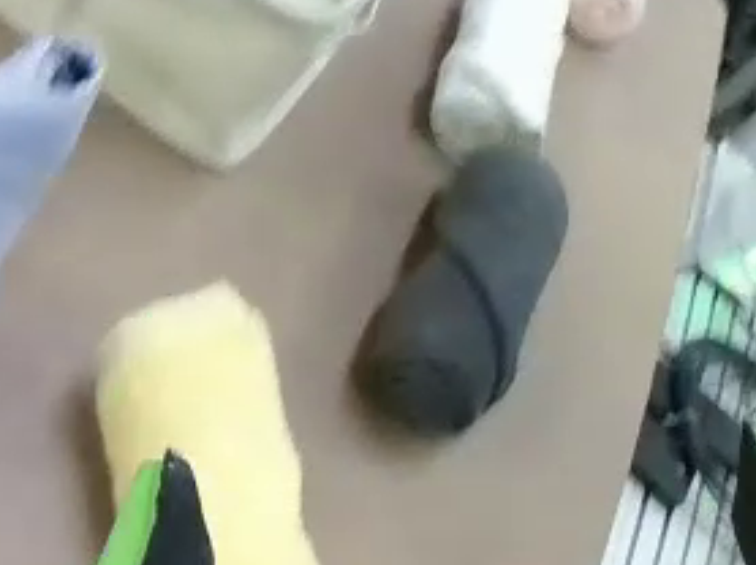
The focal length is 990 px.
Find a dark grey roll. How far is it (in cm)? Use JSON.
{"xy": [439, 357], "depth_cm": 52.2}
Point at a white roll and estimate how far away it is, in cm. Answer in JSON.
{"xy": [499, 69], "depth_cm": 68.1}
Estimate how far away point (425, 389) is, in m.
0.518
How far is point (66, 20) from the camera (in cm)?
56.7
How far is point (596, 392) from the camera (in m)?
0.660
